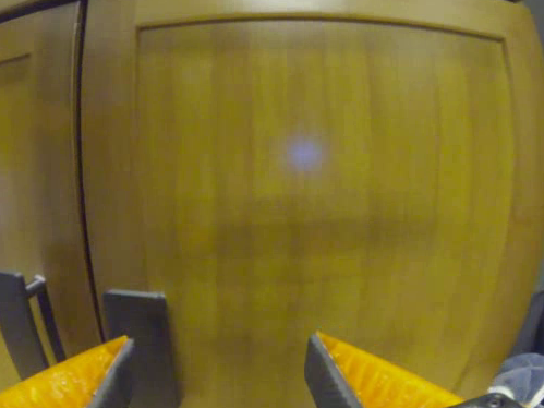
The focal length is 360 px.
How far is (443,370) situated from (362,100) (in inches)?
8.37

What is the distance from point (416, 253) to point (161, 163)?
148 millimetres

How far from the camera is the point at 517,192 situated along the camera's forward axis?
0.174m

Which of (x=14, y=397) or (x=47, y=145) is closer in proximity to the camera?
(x=14, y=397)

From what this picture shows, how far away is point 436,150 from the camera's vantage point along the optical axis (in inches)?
6.64

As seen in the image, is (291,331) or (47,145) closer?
(47,145)

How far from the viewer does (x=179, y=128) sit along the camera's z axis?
0.538ft

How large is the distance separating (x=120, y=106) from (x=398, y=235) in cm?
16.5

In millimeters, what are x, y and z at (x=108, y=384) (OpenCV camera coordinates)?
(-56, 74, 99)

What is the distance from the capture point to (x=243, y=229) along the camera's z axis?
0.584 feet

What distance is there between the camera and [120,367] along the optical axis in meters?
0.117

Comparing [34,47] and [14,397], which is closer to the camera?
[14,397]

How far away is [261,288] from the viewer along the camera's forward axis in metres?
0.186

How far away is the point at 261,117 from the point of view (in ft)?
0.538

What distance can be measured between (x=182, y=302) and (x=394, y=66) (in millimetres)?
184

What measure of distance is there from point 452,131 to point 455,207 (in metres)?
0.047

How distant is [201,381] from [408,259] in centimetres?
15.7

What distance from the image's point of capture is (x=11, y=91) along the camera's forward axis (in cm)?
15.3

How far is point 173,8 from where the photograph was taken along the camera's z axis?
0.148 metres

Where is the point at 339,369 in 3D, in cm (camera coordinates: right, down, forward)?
(2.7, 6.9, 11.6)

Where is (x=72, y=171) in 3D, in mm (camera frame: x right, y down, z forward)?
(-106, -20, 165)
